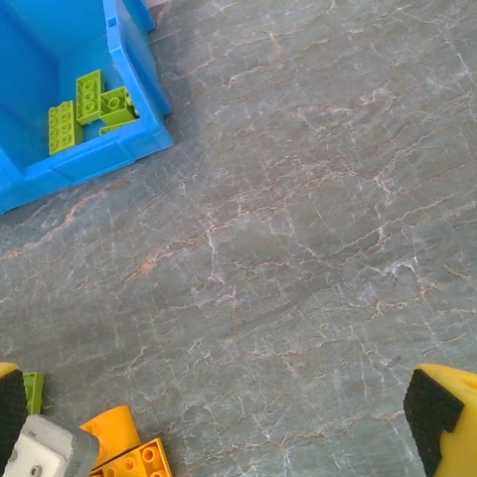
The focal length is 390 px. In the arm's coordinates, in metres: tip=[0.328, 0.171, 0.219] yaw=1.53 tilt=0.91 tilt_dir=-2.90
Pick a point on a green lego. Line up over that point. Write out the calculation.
Green lego: at (65, 131)
Spot straight below the gripper: (314, 395)
Error right in the picture: about -0.228 m
Error up in the picture: about 0.261 m
Picture right, in the arm's axes = (cos(yaw), sin(yaw)) = (cos(1.53), sin(1.53)) = (0.041, 0.999)
Picture up, in the arm's axes = (-sin(yaw), cos(yaw)) = (-0.999, 0.041)
Move = error right * picture right + error up * picture up = -0.228 * (0.041, 0.999) + 0.261 * (-0.999, 0.041) = (-0.270, -0.217) m
Goal = tip + move = (0.328, 0.171) + (-0.270, -0.217) = (0.058, -0.046) m
Length of the move = sqrt((-0.270)^2 + (-0.217)^2) = 0.346 m
Lined up before moving (within 0.02 m)? 0.346 >= 0.02, so no
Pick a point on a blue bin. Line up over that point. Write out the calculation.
Blue bin: at (12, 57)
Spot straight below the gripper: (314, 395)
Error right in the picture: about -0.265 m
Error up in the picture: about 0.328 m
Picture right, in the arm's axes = (cos(yaw), sin(yaw)) = (cos(1.53), sin(1.53)) = (0.041, 0.999)
Picture up, in the arm's axes = (-sin(yaw), cos(yaw)) = (-0.999, 0.041)
Move = error right * picture right + error up * picture up = -0.265 * (0.041, 0.999) + 0.328 * (-0.999, 0.041) = (-0.339, -0.251) m
Goal = tip + move = (0.328, 0.171) + (-0.339, -0.251) = (-0.011, -0.080) m
Length of the move = sqrt((-0.339)^2 + (-0.251)^2) = 0.422 m
Lined up before moving (within 0.02 m)? 0.422 >= 0.02, so no
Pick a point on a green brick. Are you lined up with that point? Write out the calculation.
Green brick: at (34, 380)
Spot straight below the gripper: (314, 395)
Error right in the picture: about -0.231 m
Error up in the picture: about 0.014 m
Picture right, in the arm's axes = (cos(yaw), sin(yaw)) = (cos(1.53), sin(1.53)) = (0.041, 0.999)
Picture up, in the arm's axes = (-sin(yaw), cos(yaw)) = (-0.999, 0.041)
Move = error right * picture right + error up * picture up = -0.231 * (0.041, 0.999) + 0.014 * (-0.999, 0.041) = (-0.023, -0.230) m
Goal = tip + move = (0.328, 0.171) + (-0.023, -0.230) = (0.305, -0.059) m
Length of the move = sqrt((-0.023)^2 + (-0.230)^2) = 0.231 m
Lined up (within 0.02 m)? 0.231 >= 0.02, so no
